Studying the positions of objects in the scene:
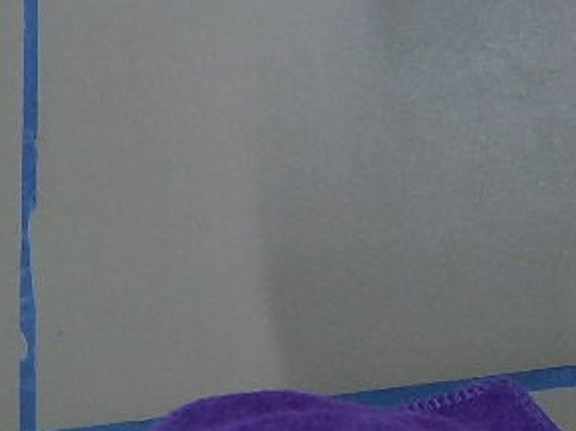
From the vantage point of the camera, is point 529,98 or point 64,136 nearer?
point 529,98

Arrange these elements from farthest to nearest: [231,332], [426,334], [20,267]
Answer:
[20,267] > [231,332] > [426,334]

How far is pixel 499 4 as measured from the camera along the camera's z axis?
1.607 feet

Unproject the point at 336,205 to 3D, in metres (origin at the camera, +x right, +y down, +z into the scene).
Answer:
(0.026, -0.005, 0.484)

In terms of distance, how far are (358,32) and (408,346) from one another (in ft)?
0.579

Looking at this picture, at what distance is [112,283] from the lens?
0.508 metres

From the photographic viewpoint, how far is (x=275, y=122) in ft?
1.665

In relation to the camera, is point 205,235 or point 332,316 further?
point 205,235

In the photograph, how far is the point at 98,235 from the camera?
519mm

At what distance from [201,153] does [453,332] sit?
0.173 m

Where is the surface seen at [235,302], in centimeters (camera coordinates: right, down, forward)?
(-2.8, 4.6, 48.4)

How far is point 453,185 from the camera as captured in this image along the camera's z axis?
0.469 meters

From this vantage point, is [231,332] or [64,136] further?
[64,136]

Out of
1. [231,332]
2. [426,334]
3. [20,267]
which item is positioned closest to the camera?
[426,334]

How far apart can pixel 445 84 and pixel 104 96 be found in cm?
20.0

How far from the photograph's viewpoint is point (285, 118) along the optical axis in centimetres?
50.7

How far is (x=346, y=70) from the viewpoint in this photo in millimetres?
504

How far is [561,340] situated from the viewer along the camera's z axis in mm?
432

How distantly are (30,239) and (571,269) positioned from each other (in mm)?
298

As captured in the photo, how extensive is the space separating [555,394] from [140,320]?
0.219m

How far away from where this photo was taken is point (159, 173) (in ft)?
1.703

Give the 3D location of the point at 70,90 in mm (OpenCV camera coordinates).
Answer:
(-129, -74, 552)

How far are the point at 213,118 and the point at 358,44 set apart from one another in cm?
9.0
